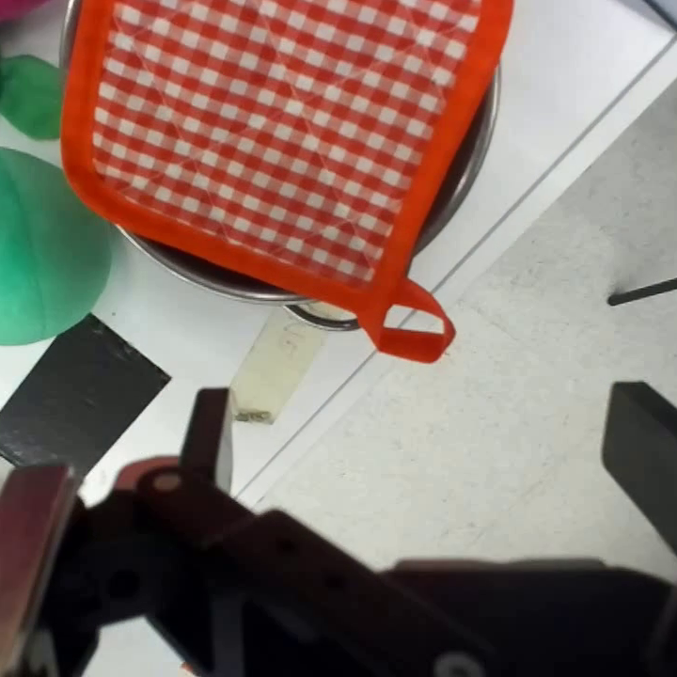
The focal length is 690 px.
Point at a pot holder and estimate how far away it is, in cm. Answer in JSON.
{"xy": [280, 140], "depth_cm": 19.7}
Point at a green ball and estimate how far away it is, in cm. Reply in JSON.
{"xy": [7, 245], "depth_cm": 21.6}
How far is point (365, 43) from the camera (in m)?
0.183
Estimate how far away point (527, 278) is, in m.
1.187
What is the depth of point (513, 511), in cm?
137.6
